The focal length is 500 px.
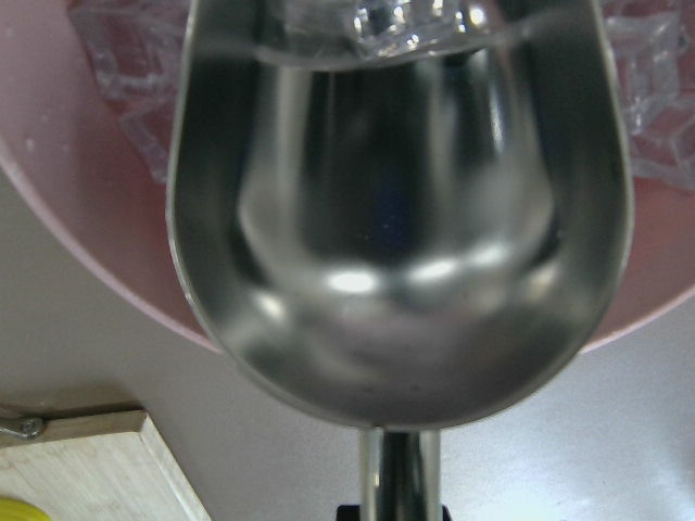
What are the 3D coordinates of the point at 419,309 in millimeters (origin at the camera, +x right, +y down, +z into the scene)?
(18, 13, 126)

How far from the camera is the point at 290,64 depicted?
0.433ft

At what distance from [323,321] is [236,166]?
0.147ft

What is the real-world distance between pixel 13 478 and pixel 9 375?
78 millimetres

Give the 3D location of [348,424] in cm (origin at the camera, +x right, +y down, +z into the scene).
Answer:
(0.0, 3.6, 10.9)

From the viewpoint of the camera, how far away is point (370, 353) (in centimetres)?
12.0

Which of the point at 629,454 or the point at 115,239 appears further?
the point at 629,454

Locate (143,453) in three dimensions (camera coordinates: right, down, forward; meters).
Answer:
(-0.122, 0.116, 0.300)

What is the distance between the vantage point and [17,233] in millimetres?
229

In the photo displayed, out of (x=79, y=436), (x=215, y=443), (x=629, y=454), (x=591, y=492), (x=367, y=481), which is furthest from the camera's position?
(x=591, y=492)

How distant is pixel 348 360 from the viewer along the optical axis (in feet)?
0.390

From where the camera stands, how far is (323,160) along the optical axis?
0.440ft

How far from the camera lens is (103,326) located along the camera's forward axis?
0.263 metres

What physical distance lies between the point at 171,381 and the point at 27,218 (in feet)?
0.385

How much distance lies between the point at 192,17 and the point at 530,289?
10.1cm

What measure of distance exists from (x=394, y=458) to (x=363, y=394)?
1.5 centimetres

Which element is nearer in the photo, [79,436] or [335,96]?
[335,96]

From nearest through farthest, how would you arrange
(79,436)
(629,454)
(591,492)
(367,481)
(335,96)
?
(367,481)
(335,96)
(79,436)
(629,454)
(591,492)

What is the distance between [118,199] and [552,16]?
12.2 centimetres

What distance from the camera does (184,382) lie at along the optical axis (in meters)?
0.291

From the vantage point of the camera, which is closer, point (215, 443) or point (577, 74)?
point (577, 74)

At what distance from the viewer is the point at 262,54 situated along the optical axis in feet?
0.423

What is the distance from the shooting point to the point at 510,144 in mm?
130
